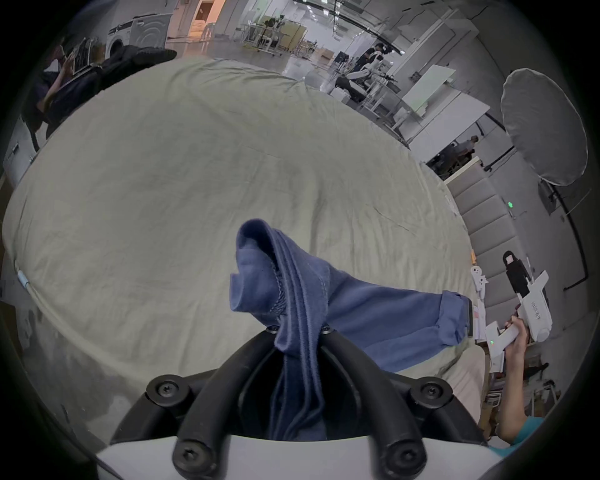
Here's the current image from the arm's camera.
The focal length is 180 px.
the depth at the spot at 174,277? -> Somewhere near 170mm.
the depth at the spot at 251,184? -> Somewhere near 269mm.
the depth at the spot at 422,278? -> Somewhere near 377mm.
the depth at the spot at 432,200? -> Somewhere near 680mm.
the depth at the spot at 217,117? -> Somewhere near 306mm.
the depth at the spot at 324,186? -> Somewhere near 342mm.
